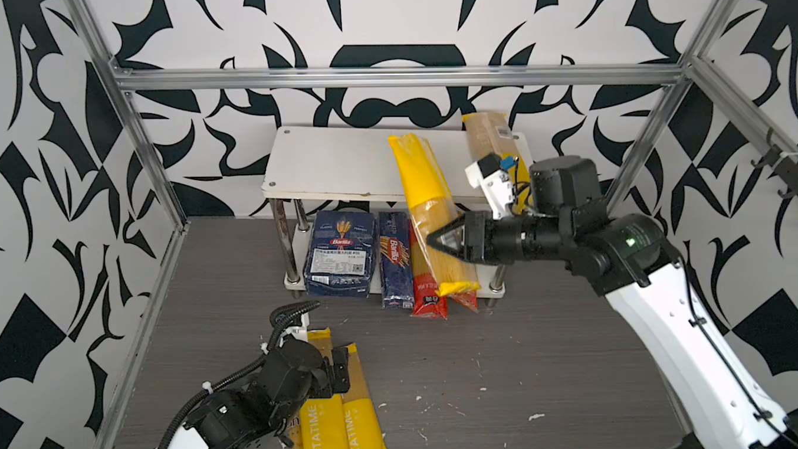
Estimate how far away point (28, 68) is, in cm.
73.5
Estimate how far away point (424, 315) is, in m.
0.940
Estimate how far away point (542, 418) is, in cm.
88.1
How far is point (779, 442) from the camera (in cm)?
40.1
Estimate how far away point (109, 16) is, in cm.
87.0
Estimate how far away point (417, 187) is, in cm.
66.5
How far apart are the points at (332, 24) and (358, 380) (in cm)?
71.4
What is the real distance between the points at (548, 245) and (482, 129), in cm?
41.8
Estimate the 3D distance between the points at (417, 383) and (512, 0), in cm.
77.6
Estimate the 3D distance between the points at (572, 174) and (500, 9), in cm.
55.8
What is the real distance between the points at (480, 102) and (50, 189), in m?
0.877
